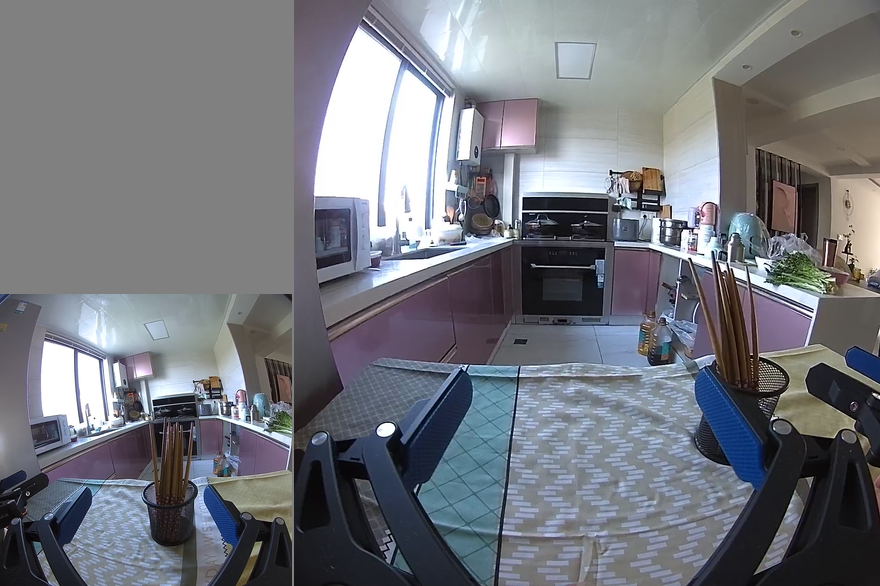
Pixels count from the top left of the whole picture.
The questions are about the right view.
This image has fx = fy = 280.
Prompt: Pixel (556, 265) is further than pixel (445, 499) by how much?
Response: 7.6 ft

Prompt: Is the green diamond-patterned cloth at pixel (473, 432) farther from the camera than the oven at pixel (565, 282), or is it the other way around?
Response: the oven

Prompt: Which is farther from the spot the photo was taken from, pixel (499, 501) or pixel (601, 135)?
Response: pixel (601, 135)

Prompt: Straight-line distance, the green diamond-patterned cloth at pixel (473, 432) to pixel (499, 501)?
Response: 0.3 ft

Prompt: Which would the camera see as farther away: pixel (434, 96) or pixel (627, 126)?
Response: pixel (627, 126)

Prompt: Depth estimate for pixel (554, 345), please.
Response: 7.2 ft

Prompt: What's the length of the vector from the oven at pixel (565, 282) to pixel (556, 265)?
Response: 0.6 ft

